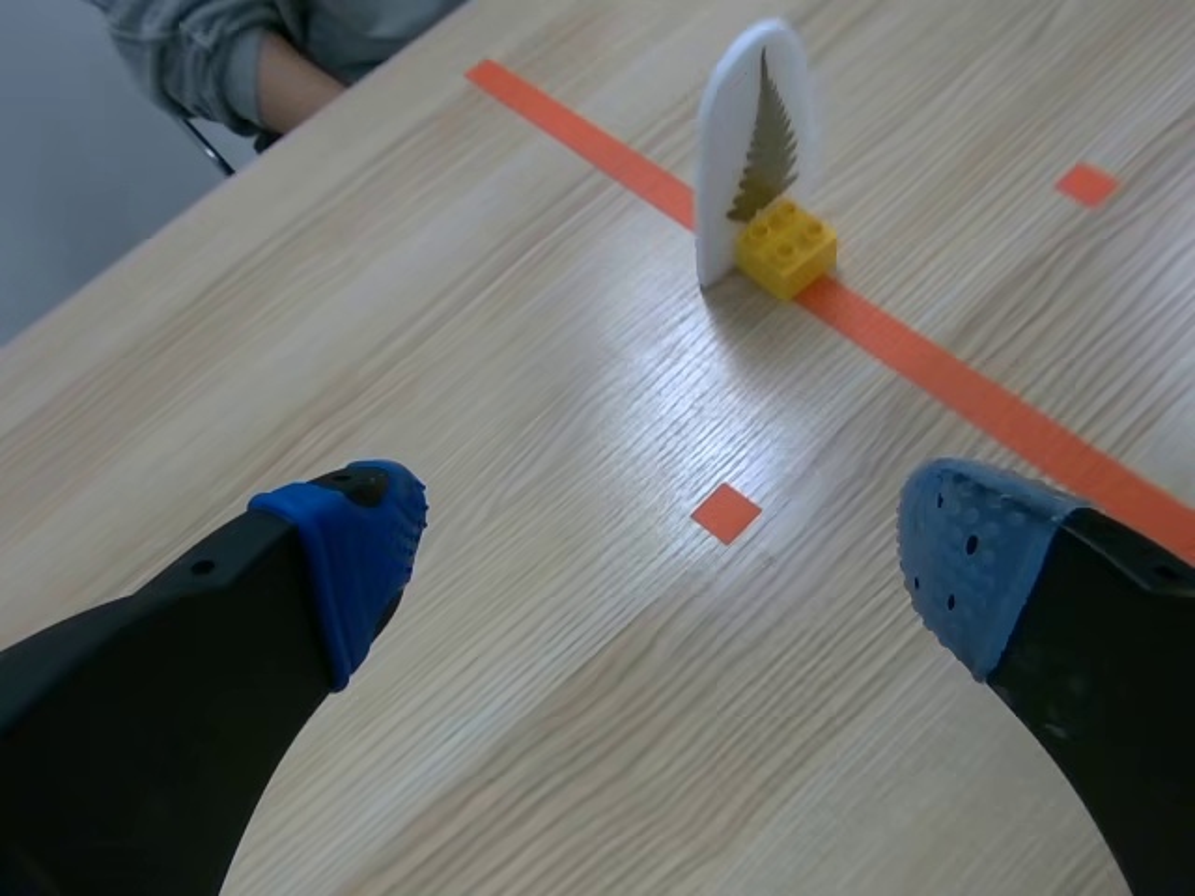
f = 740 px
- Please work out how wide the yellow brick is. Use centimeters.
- 3.9 centimetres
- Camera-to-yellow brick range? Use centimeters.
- 31.6 centimetres
